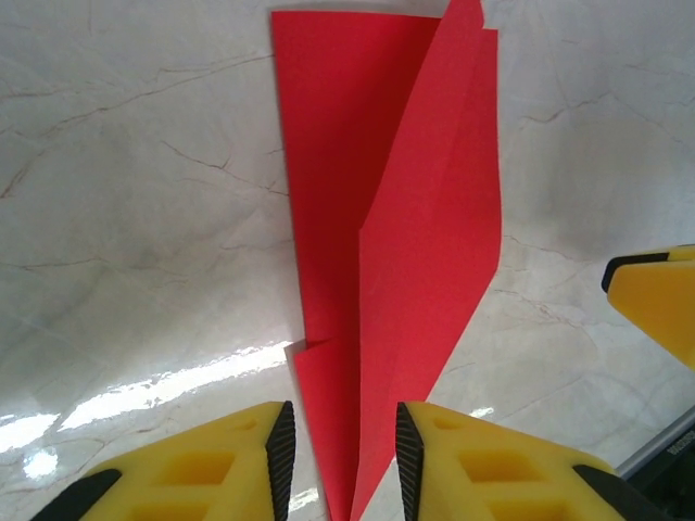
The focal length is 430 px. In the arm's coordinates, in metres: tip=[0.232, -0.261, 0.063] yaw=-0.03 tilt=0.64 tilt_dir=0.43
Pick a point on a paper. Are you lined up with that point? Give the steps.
Paper: pixel (389, 94)
Going straight down, the gripper lands at: (257, 351)
Error right in the image ≈ 0.047 m
Error up in the image ≈ 0.079 m
Image right, in the arm's axes = (cos(yaw), sin(yaw)) = (cos(-0.03), sin(-0.03)) = (1.000, -0.030)
Image up, in the arm's axes = (-sin(yaw), cos(yaw)) = (0.030, 1.000)
Move = error right * image right + error up * image up = 0.047 * (1.000, -0.030) + 0.079 * (0.030, 1.000) = (0.049, 0.078) m
New position = tip + move = (0.232, -0.261) + (0.049, 0.078) = (0.281, -0.183) m
Length of the move = sqrt(0.049^2 + 0.078^2) = 0.092 m
Lined up (within 0.02 m)? 0.092 >= 0.02, so no
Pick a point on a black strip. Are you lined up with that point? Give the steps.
Black strip: pixel (80, 496)
Going straight down, the gripper lands at: (257, 351)
Error right in the image ≈ -0.049 m
Error up in the image ≈ 0.012 m, ignoring height (the point only appears below the landing spot because of the viewpoint)
Image right, in the arm's axes = (cos(yaw), sin(yaw)) = (cos(-0.03), sin(-0.03)) = (1.000, -0.030)
Image up, in the arm's axes = (-sin(yaw), cos(yaw)) = (0.030, 1.000)
Move = error right * image right + error up * image up = -0.049 * (1.000, -0.030) + 0.012 * (0.030, 1.000) = (-0.049, 0.013) m
New position = tip + move = (0.232, -0.261) + (-0.049, 0.013) = (0.183, -0.248) m
Length of the move = sqrt((-0.049)^2 + 0.013^2) = 0.051 m
Lined up (within 0.02 m)? 0.051 >= 0.02, so no
